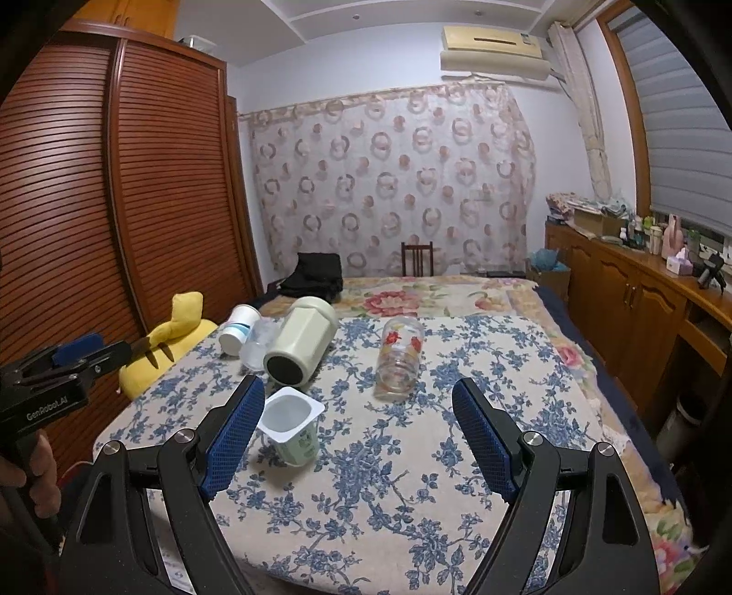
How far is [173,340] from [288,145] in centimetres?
187.9

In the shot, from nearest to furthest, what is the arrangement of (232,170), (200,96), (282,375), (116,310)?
(282,375) → (116,310) → (200,96) → (232,170)

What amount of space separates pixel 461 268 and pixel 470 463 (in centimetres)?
205.2

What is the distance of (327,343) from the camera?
1.415 ft

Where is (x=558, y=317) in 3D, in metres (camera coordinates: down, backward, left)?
(0.057, -0.951, -0.826)

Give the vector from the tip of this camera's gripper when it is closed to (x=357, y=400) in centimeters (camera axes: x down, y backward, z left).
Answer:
(8.6, -21.4, 0.3)

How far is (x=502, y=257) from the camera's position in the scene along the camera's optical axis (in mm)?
1977

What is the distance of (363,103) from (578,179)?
5.937 ft

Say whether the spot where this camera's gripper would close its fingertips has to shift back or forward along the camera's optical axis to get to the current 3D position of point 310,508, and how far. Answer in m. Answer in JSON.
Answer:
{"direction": "forward", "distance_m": 0.077}

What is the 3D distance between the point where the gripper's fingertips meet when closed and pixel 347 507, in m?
0.17

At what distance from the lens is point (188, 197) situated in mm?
979

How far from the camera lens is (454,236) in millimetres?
2030

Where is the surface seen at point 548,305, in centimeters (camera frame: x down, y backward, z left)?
(0.8, -105.3, -84.5)

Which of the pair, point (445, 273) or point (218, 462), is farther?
point (445, 273)

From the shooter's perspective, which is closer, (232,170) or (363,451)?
(363,451)

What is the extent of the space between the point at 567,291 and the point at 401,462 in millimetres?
1848

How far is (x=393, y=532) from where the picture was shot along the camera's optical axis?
17.7 cm

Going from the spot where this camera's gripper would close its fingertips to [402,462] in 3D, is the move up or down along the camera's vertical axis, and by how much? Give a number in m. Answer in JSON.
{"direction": "down", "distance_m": 0.123}

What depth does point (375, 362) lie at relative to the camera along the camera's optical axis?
1.371 feet

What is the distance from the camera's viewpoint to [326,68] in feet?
5.53

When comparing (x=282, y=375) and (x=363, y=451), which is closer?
(x=363, y=451)

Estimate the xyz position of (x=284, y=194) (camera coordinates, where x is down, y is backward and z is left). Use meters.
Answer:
(-0.901, -2.147, 0.614)

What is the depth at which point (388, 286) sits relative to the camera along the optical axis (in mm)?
1487

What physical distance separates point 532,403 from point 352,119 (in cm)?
218.4

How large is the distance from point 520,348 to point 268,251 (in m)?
2.32

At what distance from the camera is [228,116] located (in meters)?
1.14

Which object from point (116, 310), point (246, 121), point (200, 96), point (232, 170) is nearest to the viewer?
point (116, 310)
